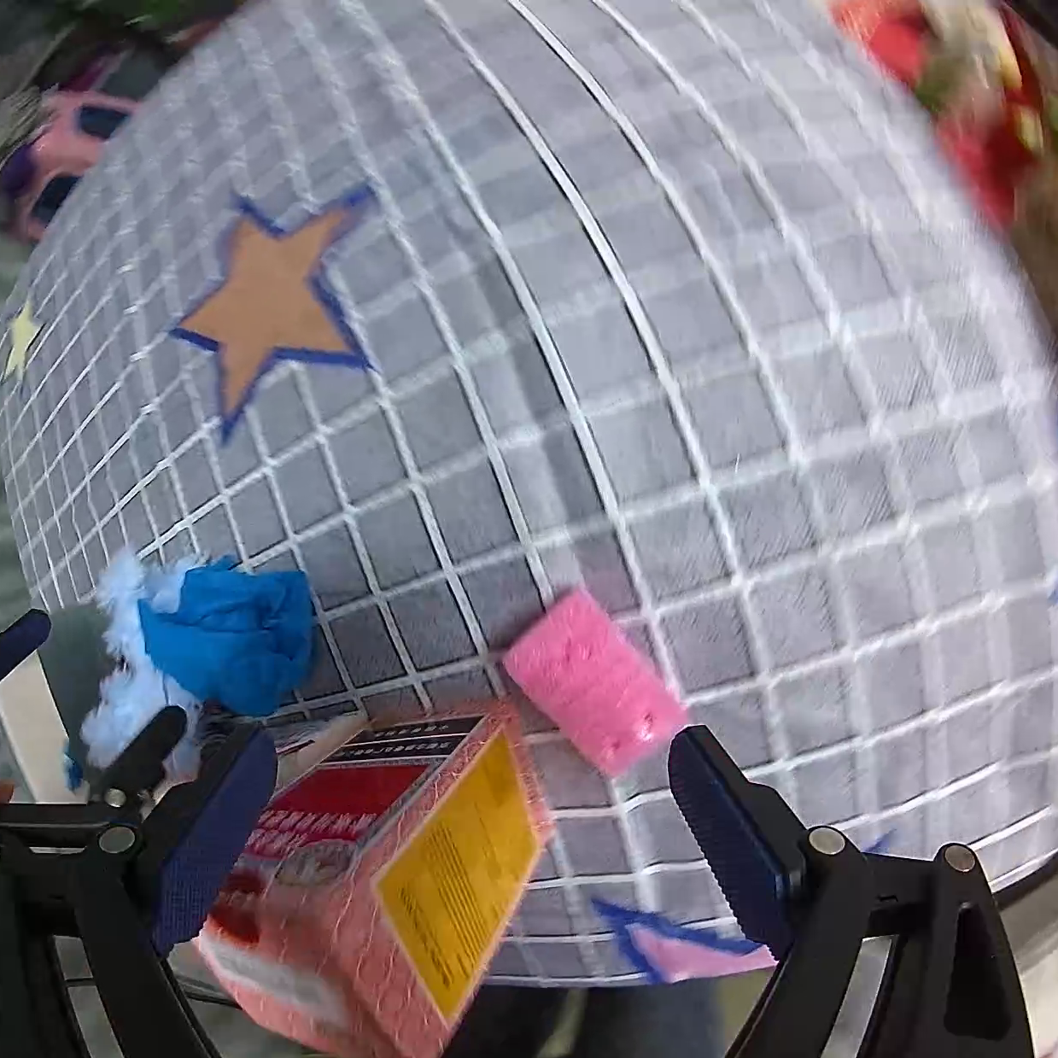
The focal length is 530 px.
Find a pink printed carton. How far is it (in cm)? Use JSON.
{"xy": [372, 891], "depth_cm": 12.2}
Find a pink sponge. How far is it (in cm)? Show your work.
Pixel: (572, 661)
Edge pixels: (555, 722), (636, 652)
Apparent size = √((636 - 555)² + (722 - 652)²) = 107 px
Physical size ≈ 4.1 cm
Distance = focal length · physical size / apparent size = 530 · 4.1 / 107 = 20.3 cm
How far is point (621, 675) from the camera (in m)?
0.189
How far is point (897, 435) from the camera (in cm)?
14.6
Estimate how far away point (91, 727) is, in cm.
20.5
